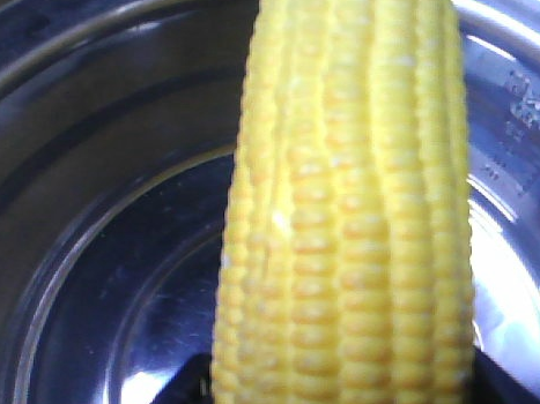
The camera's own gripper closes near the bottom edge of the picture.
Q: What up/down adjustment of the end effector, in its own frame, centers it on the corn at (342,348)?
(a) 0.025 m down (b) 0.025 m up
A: b
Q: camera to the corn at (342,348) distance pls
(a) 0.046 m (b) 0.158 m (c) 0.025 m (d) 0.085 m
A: d
